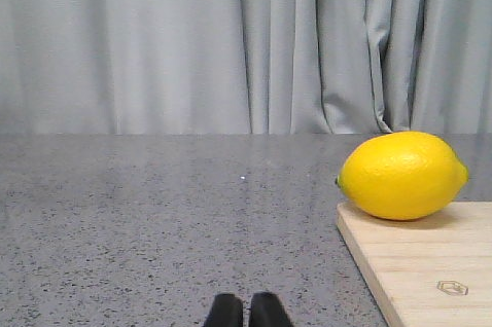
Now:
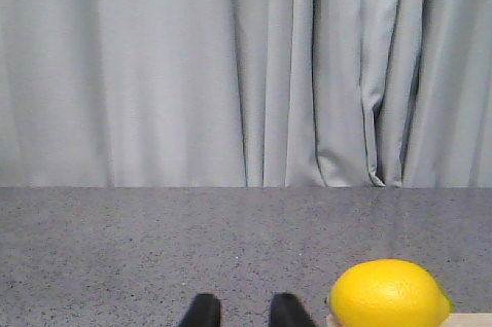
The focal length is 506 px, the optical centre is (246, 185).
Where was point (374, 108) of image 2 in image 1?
[380, 45]
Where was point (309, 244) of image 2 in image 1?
[317, 168]
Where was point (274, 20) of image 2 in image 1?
out of view
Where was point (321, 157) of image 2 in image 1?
[327, 104]
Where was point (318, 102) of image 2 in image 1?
[323, 43]
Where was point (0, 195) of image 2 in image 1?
[2, 139]
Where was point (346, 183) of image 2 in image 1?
[352, 130]
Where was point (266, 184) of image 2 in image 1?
[271, 132]
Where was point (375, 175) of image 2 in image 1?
[382, 120]
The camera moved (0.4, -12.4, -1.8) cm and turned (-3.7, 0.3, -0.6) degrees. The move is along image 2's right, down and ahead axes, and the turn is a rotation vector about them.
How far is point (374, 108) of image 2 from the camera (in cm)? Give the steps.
In image 1: (380, 45)
Lens distortion: small
Without the rotation = (380, 45) rotated by (3.7, -0.3, 0.6) degrees = (382, 11)
Disparity in y = 11 - 108 = -97 px
Pixels from centre = 11 - 185 = -174 px
Depth = (focal length * move down - pixels from centre * move ahead) / disparity = (506 * (-12.4) - (-174) * (-1.8)) / (-97) = (-6274.4 - 313.2) / (-97) = -6587.6 / (-97) = 67.9 cm
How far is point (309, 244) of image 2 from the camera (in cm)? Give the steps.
In image 1: (317, 168)
Lens distortion: small
Without the rotation = (317, 168) rotated by (3.7, -0.3, 0.6) degrees = (315, 136)
Disparity in y = 136 - 244 = -108 px
Pixels from centre = 136 - 185 = -49 px
Depth = (focal length * move down - pixels from centre * move ahead) / disparity = (506 * (-12.4) - (-49) * (-1.8)) / (-108) = (-6274.4 - 88.2) / (-108) = -6362.6 / (-108) = 58.9 cm
